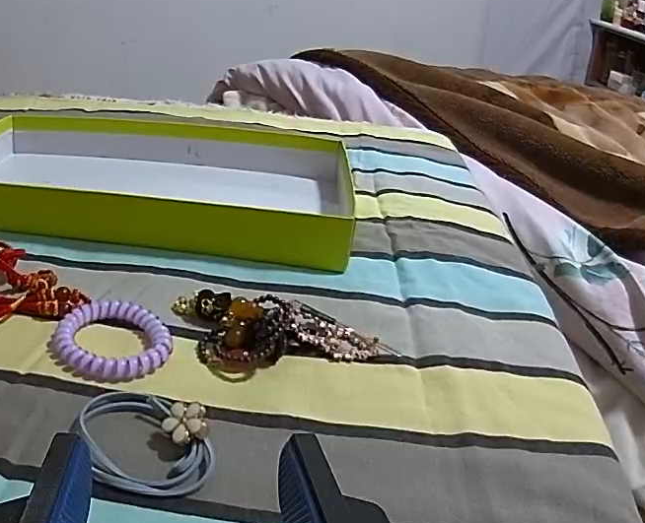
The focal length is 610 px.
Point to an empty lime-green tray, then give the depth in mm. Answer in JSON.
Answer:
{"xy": [129, 221], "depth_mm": 334}

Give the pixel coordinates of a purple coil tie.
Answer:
(111,339)

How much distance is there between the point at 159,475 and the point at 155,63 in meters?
1.447

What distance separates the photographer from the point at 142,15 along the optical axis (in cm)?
139.4

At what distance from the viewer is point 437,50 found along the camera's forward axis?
1900 millimetres

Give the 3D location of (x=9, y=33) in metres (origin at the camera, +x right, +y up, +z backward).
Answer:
(-0.720, 0.567, -1.245)

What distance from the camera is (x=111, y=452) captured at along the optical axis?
7.98 inches

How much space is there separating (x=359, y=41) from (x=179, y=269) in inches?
61.91

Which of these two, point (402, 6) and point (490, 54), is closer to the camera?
point (402, 6)

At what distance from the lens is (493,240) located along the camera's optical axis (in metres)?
0.422

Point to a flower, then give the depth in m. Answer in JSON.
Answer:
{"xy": [149, 437], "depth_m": 0.214}

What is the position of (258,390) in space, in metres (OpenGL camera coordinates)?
(-0.026, -0.054, -0.252)

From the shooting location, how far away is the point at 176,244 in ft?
1.121

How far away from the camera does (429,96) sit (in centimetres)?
83.2

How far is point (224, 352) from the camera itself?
0.870 feet

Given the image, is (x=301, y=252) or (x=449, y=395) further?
(x=301, y=252)

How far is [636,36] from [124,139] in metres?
2.384

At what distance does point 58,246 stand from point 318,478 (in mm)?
279

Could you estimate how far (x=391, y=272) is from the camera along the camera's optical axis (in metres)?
0.363

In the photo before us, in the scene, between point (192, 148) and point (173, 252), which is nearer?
point (173, 252)
